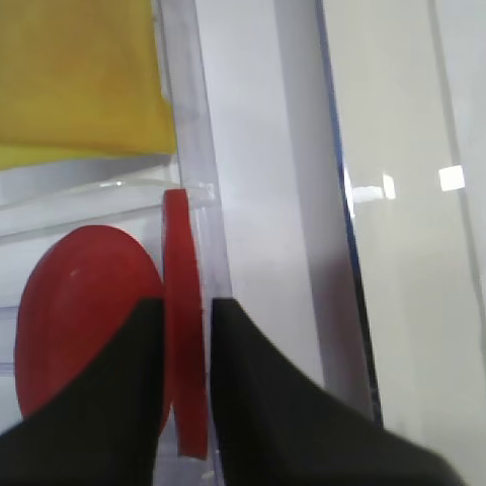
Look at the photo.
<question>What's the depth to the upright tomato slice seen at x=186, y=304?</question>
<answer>The upright tomato slice seen at x=186, y=304 sits about 11.4 cm away.</answer>
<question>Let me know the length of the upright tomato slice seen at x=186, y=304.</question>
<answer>It measures roughly 6.9 cm.</answer>
